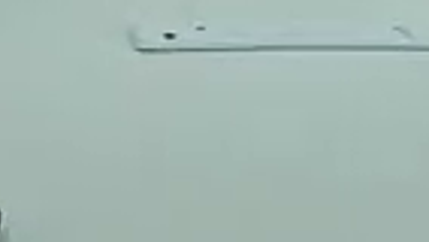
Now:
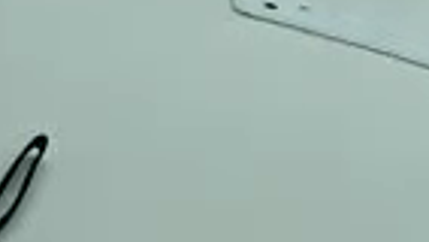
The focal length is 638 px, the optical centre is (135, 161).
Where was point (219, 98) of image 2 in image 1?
[140, 133]
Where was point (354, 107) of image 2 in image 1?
[263, 106]
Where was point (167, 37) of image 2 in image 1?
[85, 91]
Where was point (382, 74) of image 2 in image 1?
[285, 66]
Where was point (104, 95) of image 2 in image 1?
[41, 159]
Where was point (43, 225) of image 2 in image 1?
out of view
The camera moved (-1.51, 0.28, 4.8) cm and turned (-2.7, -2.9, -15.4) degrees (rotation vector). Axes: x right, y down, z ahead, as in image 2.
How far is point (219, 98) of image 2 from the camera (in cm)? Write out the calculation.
Match in image 1: (140, 133)
Lens distortion: small
Without the rotation = (140, 133) rotated by (2.7, 2.9, 15.4) degrees = (183, 110)
Shift in x = 183 - 219 = -36 px
Pixels from centre = 183 - 135 = 48 px
Depth = (focal length · move right - pixels from centre · move ahead) / shift = (638 · (-1.51) - 48 · 4.8) / (-36) = (-963.38 - 230.4) / (-36) = -1193.78 / (-36) = 33.2 cm
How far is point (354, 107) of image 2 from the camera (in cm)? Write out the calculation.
Match in image 1: (263, 106)
Lens distortion: too large to triangulate
Depth ≈ 36.1 cm
